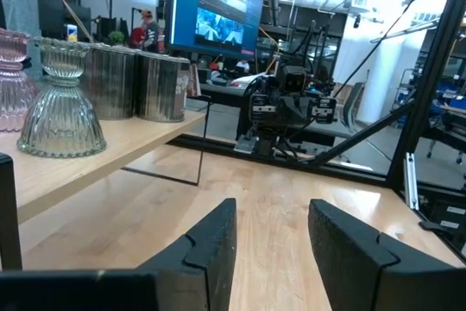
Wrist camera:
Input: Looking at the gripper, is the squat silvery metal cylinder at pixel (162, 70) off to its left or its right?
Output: left
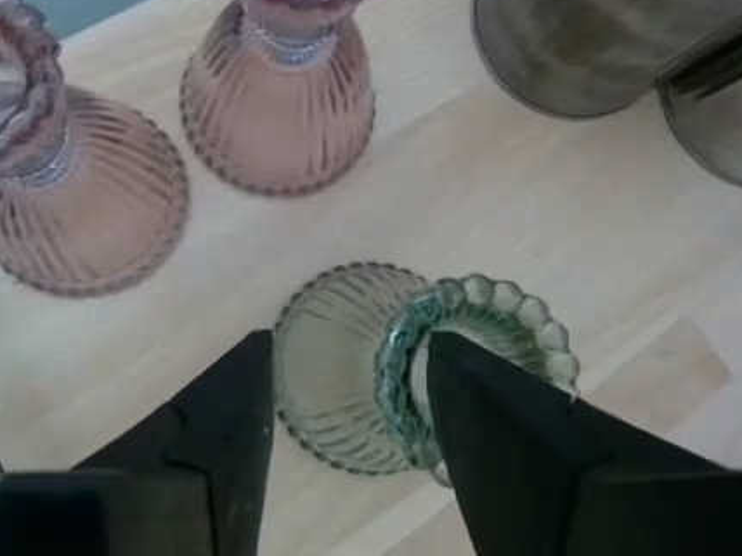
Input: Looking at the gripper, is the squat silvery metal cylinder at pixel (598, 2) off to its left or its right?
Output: right
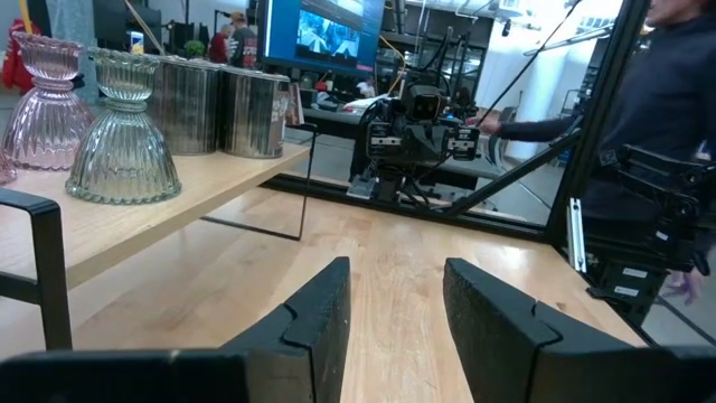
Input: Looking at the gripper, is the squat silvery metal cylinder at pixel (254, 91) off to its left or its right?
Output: left
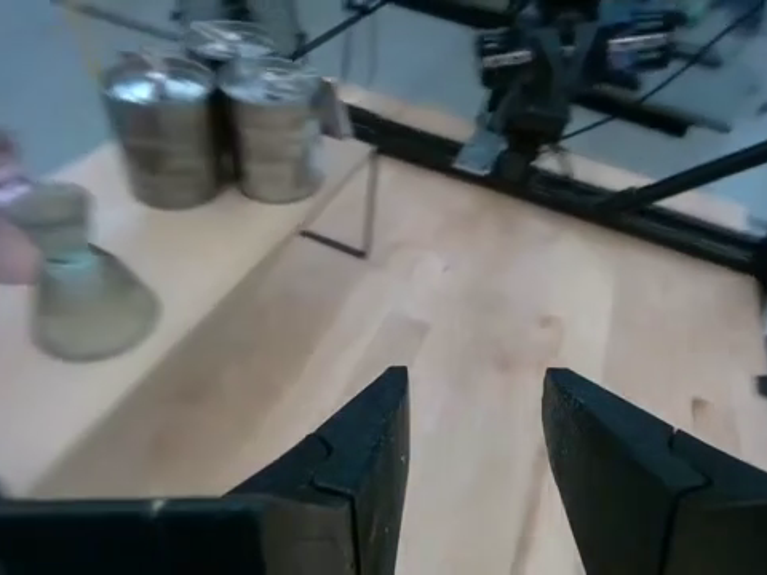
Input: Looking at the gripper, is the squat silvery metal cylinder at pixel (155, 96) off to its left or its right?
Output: left
